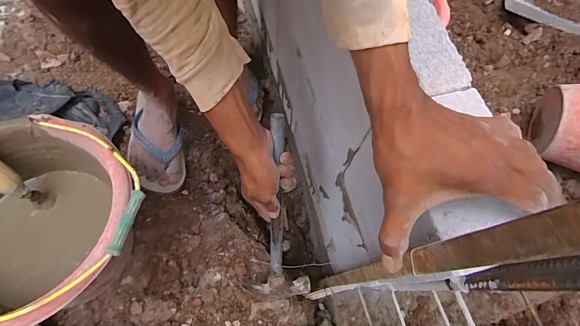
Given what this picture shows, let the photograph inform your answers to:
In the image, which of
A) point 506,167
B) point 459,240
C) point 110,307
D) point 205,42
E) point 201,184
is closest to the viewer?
point 459,240

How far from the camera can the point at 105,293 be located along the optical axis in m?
0.54

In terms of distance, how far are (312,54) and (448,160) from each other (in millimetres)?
315

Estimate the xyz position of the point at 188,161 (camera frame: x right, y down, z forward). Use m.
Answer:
(-0.222, -0.003, 0.716)

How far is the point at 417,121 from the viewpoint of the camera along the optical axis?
0.24 metres

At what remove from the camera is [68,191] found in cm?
52.3

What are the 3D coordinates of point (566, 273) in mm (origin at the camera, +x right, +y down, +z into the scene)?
(176, 71, 210)

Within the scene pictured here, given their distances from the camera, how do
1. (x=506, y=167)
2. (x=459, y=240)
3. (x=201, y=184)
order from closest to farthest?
(x=459, y=240) → (x=506, y=167) → (x=201, y=184)

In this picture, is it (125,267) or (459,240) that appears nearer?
(459,240)

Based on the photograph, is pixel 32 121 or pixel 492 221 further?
pixel 32 121

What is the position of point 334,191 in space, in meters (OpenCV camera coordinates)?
(0.073, 0.047, 0.544)

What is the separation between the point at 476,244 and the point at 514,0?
3.628 feet

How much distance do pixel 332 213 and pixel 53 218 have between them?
44.9 cm

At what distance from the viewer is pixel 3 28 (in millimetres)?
716

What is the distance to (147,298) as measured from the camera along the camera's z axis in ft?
1.80

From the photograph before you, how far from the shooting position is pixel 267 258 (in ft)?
2.14

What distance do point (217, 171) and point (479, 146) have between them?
572 mm

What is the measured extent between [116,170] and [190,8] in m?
0.24

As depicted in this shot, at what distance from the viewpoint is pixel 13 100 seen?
65.1cm

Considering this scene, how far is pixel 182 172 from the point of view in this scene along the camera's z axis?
664mm

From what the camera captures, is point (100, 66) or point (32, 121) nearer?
point (32, 121)

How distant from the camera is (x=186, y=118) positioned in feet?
2.58

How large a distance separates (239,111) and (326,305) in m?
0.59
